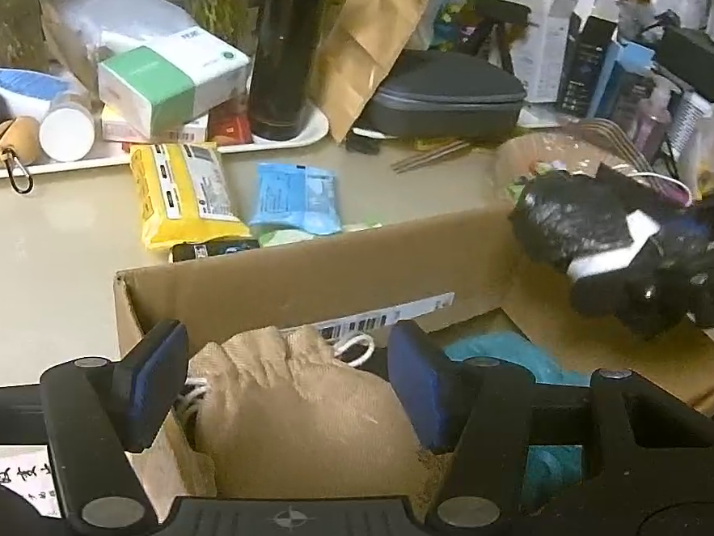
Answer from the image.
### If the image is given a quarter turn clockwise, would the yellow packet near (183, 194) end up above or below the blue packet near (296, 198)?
above

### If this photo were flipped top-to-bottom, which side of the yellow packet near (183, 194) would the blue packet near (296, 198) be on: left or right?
right

